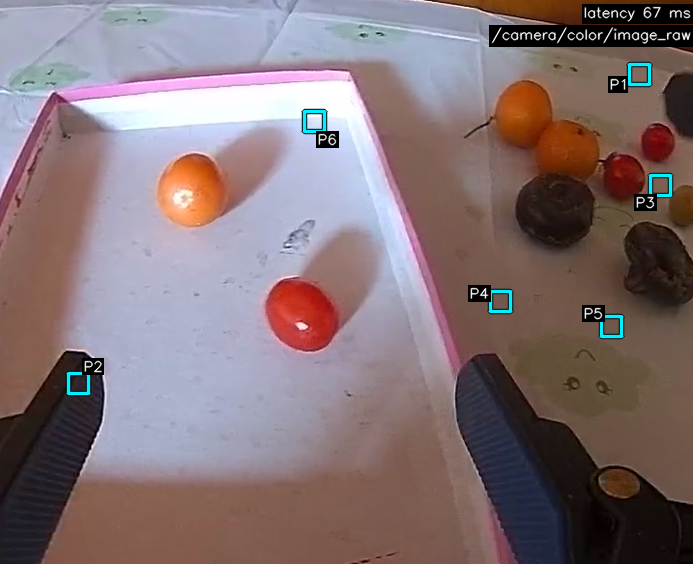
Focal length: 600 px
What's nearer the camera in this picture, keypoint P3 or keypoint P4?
keypoint P4
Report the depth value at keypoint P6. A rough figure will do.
349 millimetres
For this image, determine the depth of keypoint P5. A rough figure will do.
264 millimetres
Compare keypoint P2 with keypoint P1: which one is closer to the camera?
keypoint P2
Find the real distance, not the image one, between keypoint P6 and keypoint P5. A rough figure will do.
207 millimetres
